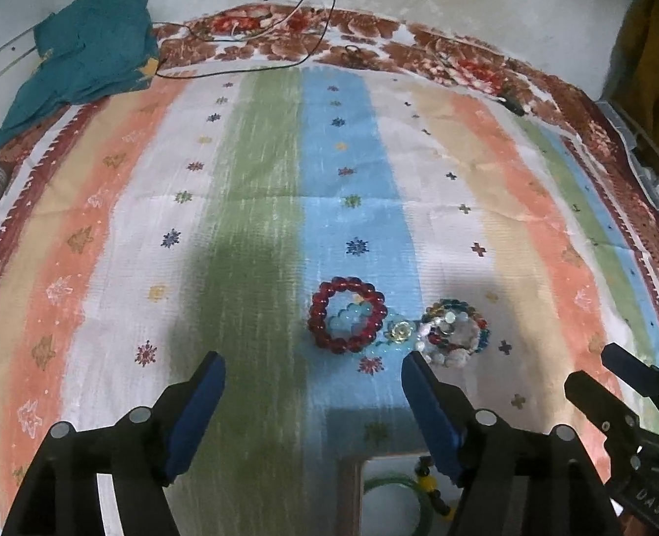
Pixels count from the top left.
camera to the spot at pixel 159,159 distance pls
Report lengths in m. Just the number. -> 0.335
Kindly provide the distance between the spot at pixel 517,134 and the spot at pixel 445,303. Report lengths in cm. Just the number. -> 50.9
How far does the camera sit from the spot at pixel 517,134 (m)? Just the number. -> 0.524
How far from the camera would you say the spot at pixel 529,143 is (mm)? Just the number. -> 519
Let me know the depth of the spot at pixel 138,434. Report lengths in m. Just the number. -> 0.060
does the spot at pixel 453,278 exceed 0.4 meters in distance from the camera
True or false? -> false
